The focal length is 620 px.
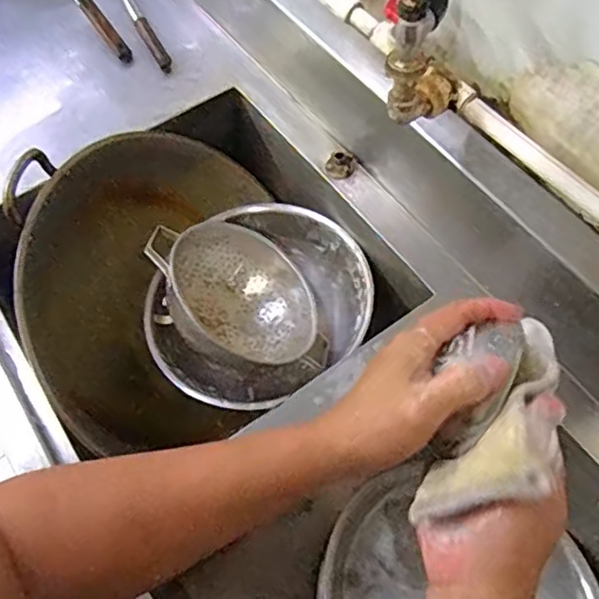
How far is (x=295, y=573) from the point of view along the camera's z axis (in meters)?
0.918

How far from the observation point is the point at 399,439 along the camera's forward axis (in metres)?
0.391

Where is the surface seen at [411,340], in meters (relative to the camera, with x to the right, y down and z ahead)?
(0.075, 0.027, 0.423)

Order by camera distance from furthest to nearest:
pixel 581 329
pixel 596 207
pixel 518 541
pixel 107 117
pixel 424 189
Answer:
1. pixel 107 117
2. pixel 424 189
3. pixel 581 329
4. pixel 596 207
5. pixel 518 541

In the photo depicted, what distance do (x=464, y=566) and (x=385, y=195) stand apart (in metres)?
0.562

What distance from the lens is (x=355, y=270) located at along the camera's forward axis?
91.9cm

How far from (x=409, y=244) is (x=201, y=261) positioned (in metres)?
0.315

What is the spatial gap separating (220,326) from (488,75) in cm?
52.2

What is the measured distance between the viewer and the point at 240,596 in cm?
92.2

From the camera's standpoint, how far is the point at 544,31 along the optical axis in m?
0.560

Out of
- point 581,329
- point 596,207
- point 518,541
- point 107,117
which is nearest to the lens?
point 518,541

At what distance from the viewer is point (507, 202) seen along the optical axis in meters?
0.689

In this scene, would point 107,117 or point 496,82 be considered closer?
point 496,82

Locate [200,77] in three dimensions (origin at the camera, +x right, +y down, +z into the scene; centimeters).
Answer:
(-15.8, -35.7, 97.4)

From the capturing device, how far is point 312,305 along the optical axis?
0.923m

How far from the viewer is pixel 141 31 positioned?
1.005 metres

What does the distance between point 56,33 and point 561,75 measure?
2.671ft

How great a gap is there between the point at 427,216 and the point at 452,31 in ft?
0.819

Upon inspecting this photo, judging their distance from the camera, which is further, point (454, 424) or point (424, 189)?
point (424, 189)

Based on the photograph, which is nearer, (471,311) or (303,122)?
(471,311)

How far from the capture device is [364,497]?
2.703 ft

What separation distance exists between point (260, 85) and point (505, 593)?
0.814 metres

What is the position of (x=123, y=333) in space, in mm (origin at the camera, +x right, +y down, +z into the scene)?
(-278, 53, 977)
